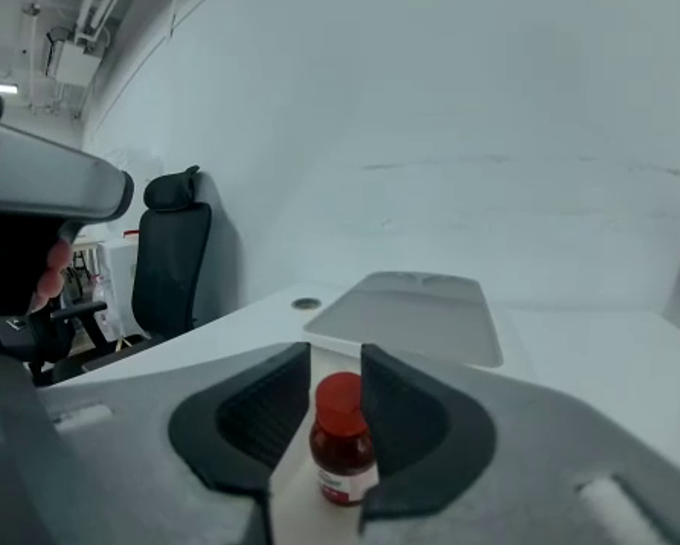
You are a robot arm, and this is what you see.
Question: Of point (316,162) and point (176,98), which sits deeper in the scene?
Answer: point (176,98)

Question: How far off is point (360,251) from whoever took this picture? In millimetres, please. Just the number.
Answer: 568

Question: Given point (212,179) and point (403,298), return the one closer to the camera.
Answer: point (403,298)

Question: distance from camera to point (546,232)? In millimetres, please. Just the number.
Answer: 378

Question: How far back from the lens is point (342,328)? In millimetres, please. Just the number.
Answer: 255

